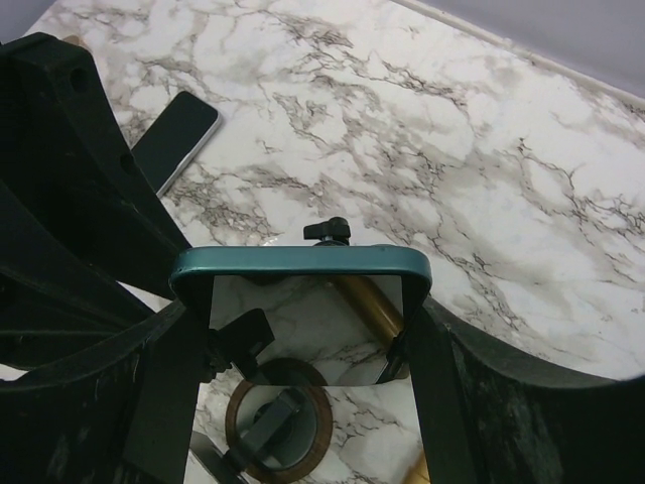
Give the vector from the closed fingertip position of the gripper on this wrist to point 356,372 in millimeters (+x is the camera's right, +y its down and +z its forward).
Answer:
(19, 35, 20)

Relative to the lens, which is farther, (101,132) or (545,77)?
(545,77)

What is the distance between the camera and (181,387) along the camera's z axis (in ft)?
0.371

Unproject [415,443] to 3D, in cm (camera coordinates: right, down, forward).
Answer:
(7.2, 15.7, 31.1)

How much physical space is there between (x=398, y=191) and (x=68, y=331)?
0.972ft

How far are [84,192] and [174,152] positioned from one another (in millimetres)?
304

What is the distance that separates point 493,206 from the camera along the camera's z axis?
0.352 m

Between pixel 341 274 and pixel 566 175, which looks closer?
pixel 341 274

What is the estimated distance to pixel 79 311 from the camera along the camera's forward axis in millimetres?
141

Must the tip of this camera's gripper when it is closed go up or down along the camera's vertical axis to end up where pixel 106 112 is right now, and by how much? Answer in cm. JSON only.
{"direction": "up", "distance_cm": 6.8}

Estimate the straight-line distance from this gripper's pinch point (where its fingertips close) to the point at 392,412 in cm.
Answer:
21.7

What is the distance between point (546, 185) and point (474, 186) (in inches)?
2.42

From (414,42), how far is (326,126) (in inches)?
5.22

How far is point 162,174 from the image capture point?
426mm

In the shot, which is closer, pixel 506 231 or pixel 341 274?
pixel 341 274

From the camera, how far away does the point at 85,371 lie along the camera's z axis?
75 millimetres

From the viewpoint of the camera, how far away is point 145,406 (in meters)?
0.090

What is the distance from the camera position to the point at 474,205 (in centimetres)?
35.6

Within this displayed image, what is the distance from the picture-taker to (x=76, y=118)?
0.427ft

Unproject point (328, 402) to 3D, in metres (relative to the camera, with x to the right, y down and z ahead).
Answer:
(0.002, 0.133, 0.330)

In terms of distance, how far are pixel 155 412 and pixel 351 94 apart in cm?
38.4

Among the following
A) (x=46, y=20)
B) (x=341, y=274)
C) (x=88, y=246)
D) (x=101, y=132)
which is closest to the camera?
(x=341, y=274)

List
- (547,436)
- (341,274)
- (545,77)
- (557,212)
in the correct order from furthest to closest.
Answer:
(545,77) > (557,212) > (341,274) > (547,436)

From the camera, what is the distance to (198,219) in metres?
0.411

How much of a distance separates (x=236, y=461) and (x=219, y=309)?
224mm

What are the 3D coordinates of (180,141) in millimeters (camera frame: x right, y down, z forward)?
(-158, -112, 433)

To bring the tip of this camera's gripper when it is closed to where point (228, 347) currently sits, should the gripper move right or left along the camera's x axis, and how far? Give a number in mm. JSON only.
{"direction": "left", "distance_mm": 29}
